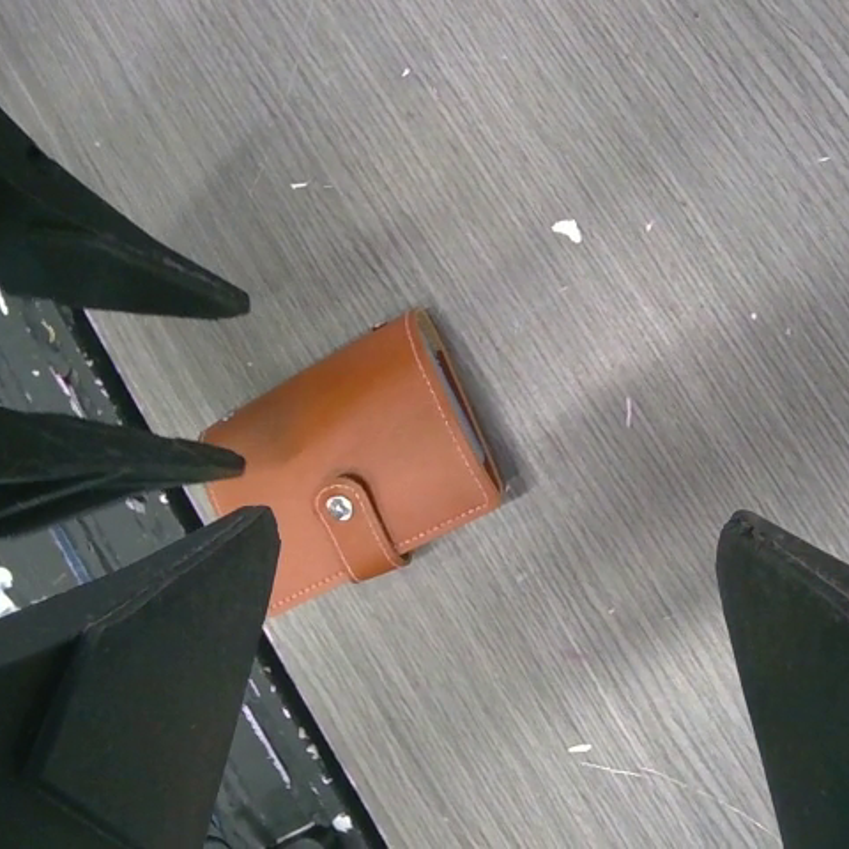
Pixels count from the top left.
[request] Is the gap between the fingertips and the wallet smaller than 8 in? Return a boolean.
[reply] True
